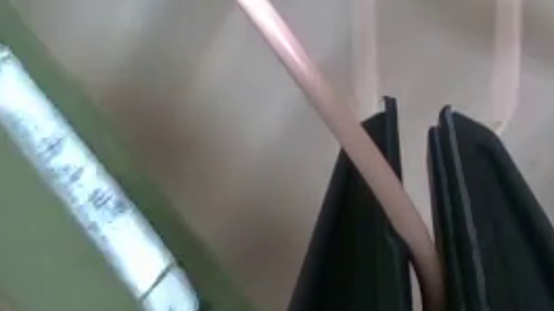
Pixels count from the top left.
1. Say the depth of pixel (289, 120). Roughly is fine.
87 centimetres.
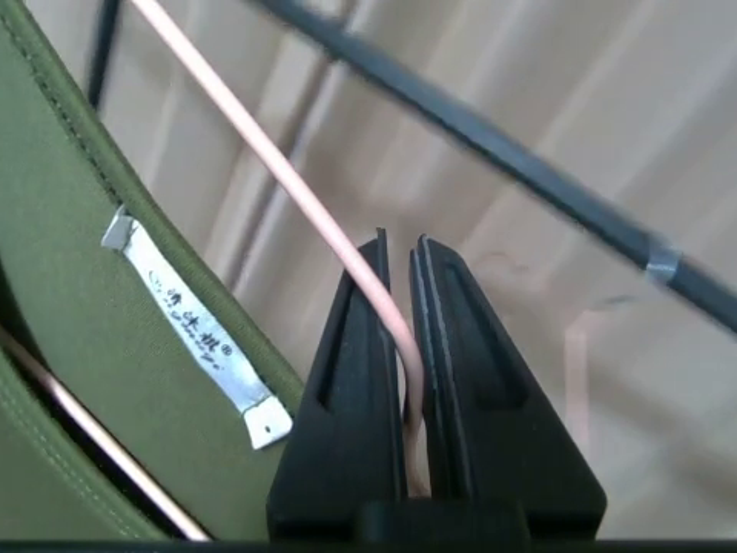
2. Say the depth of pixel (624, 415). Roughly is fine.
68 centimetres.
